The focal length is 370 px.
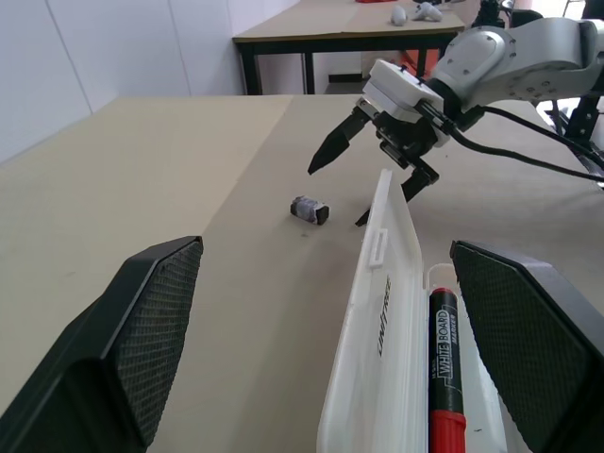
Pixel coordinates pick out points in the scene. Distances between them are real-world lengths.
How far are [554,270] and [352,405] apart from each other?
0.076 metres

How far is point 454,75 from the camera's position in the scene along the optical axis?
31.2 centimetres

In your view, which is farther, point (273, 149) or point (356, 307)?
point (273, 149)

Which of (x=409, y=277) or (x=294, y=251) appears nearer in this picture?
(x=409, y=277)

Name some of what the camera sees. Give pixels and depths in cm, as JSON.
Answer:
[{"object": "red marker", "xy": [445, 370], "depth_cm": 21.0}]

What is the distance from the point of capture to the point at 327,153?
1.187 feet

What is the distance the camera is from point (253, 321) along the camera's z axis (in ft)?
0.888

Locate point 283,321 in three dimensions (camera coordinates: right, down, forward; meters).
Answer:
(-0.012, 0.068, 0.269)

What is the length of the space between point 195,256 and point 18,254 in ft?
1.218

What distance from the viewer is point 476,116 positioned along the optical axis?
339 millimetres

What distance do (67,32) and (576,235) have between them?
0.814 m

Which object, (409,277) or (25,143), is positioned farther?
(25,143)

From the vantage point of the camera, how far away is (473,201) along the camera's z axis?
37.3 centimetres

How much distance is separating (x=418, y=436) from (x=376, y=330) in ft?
0.198

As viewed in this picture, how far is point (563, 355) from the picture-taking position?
6.1 cm

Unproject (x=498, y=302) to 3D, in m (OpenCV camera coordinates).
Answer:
(0.043, 0.016, 0.080)

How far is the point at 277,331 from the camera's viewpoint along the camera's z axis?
10.27 inches

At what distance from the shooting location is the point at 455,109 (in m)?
0.320
